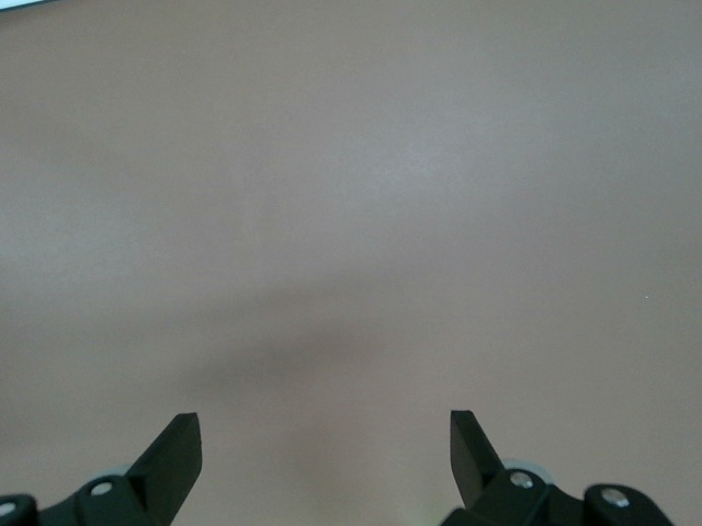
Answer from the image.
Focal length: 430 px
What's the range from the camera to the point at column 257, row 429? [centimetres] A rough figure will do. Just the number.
67
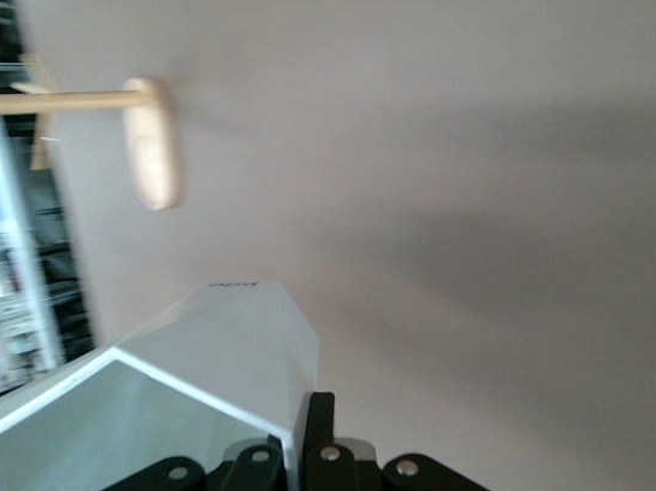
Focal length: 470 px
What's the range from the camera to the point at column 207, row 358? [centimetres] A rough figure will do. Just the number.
15
